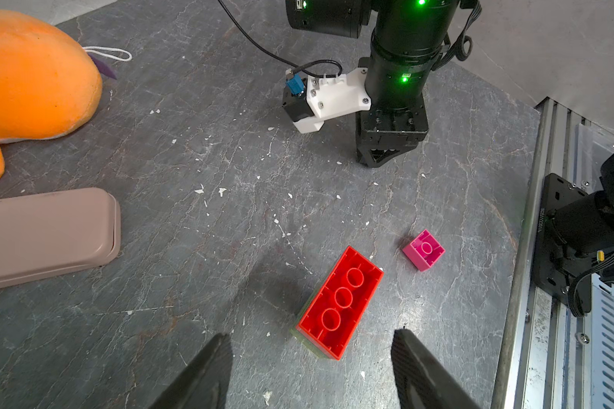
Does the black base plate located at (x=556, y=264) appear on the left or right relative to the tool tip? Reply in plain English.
Should be right.
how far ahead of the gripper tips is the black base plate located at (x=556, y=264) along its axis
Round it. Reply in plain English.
8 in more.
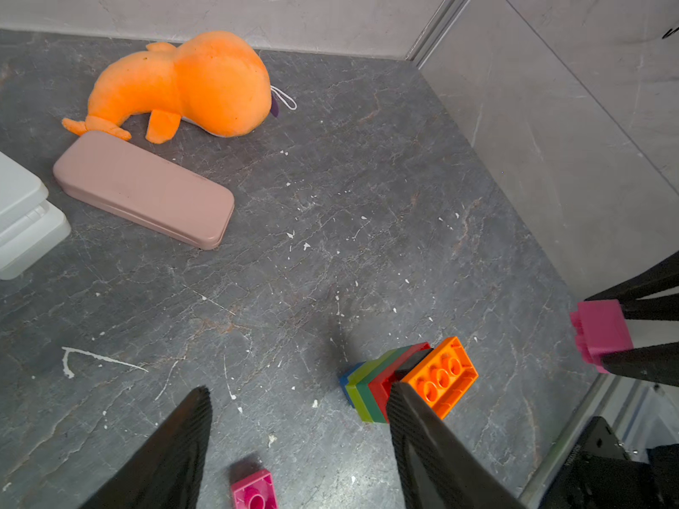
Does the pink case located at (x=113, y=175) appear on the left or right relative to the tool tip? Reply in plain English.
Should be left.
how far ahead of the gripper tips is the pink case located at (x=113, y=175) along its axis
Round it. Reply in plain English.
8 in more.
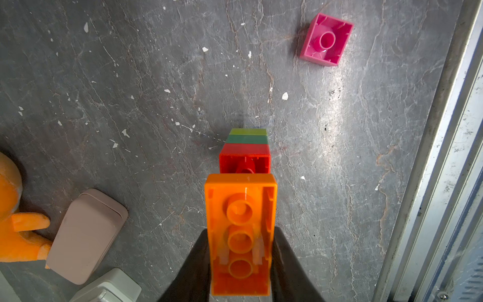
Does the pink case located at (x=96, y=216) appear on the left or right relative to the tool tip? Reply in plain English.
Should be left.
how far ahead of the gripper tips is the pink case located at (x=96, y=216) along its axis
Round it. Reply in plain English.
4 in more.
